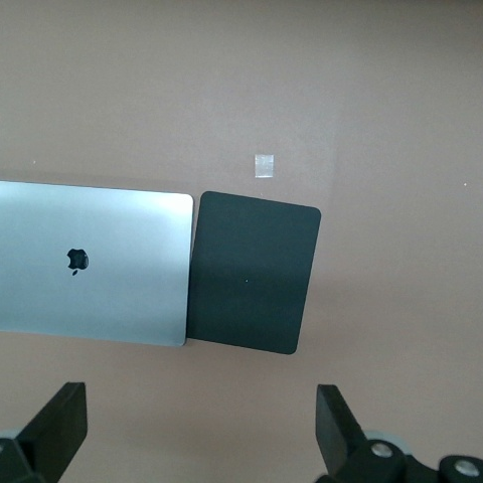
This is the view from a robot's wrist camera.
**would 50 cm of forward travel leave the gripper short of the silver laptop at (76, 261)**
nope

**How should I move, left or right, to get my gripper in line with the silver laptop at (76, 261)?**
left

